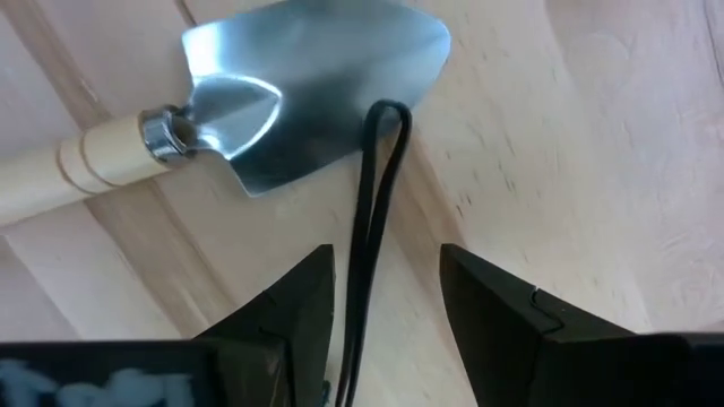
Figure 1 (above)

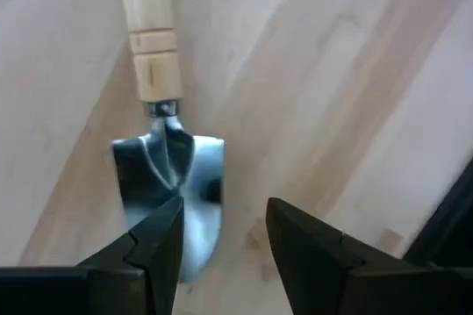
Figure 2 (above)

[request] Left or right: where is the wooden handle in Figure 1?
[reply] left
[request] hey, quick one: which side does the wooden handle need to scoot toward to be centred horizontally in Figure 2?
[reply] right
